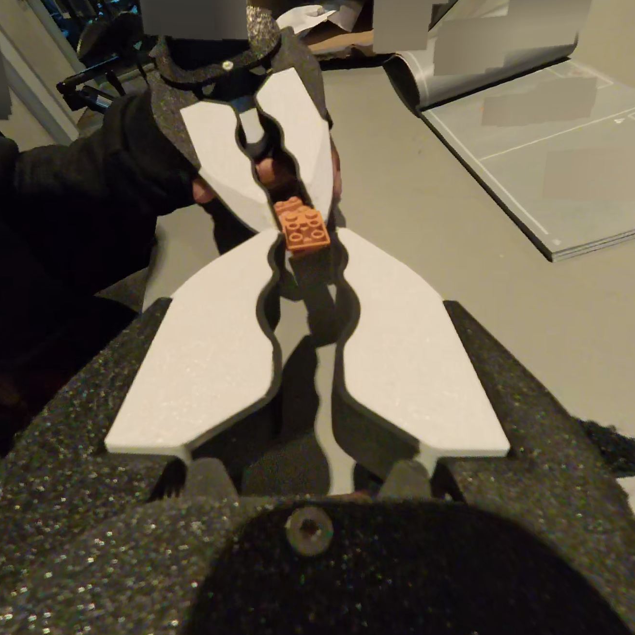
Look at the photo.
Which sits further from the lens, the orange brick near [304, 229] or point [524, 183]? point [524, 183]
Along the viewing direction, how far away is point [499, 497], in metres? 0.063
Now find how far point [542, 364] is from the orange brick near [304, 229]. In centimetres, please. 11.7
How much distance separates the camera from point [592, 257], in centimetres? 19.3
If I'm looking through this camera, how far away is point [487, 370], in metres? 0.080
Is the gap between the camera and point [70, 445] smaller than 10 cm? Yes
